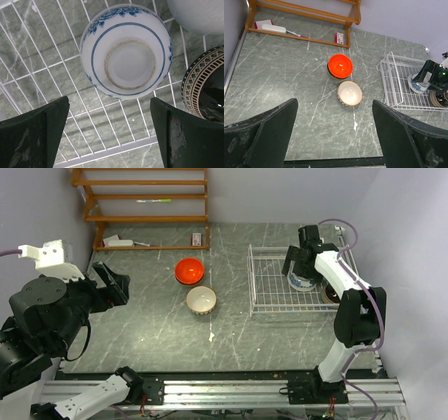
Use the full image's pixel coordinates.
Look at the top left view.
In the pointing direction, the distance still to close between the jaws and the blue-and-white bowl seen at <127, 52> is 29 millimeters.
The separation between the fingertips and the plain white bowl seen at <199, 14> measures 122 millimeters.
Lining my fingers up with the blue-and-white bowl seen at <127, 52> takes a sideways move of 16 millimeters to the right.
